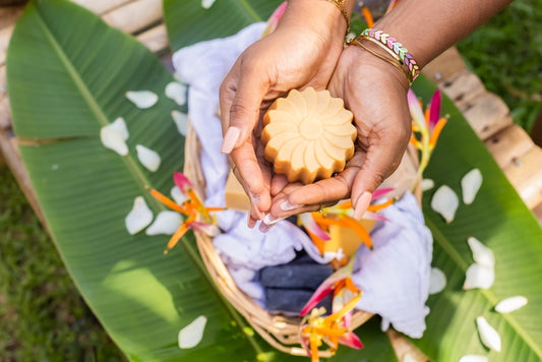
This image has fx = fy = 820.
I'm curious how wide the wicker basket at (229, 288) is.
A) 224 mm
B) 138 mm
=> A
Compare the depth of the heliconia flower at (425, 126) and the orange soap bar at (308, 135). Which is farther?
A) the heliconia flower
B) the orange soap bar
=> A
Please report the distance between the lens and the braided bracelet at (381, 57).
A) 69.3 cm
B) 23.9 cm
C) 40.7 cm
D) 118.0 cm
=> A
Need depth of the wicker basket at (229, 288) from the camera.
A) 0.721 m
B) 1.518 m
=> A
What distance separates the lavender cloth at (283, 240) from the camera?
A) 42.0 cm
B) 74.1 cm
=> B
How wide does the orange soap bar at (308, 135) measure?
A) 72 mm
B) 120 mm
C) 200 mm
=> A
